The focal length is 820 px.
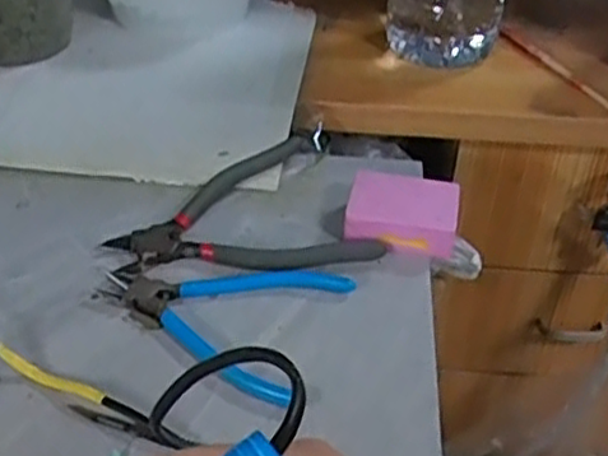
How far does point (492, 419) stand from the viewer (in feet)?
3.018

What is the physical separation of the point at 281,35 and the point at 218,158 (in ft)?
0.673

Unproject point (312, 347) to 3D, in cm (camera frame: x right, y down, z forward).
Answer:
(0.5, 7.0, 48.7)

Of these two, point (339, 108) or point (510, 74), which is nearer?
point (339, 108)

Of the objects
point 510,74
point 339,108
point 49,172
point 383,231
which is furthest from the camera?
point 510,74

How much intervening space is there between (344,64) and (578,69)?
8.82 inches

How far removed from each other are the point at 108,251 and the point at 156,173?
0.100 metres

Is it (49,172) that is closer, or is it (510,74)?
(49,172)

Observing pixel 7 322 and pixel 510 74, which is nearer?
pixel 7 322

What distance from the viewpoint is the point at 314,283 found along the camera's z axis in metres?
0.525

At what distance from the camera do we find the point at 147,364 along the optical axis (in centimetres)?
47.6

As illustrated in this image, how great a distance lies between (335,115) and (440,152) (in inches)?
4.08

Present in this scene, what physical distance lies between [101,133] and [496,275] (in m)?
0.419

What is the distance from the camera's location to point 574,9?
0.875m

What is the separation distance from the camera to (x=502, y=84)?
0.771 metres

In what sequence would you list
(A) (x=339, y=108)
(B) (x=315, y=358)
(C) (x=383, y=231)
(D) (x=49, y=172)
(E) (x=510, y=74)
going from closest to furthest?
(B) (x=315, y=358)
(C) (x=383, y=231)
(D) (x=49, y=172)
(A) (x=339, y=108)
(E) (x=510, y=74)

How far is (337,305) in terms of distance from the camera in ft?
1.703

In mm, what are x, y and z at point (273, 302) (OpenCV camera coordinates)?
(-19, 47, 517)

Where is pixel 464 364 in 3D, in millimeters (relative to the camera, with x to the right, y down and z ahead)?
(179, 153, 915)

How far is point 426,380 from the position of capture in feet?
1.526

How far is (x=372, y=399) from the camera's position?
456 mm

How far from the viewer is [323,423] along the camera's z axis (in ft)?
1.439

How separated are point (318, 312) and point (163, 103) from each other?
0.881 feet
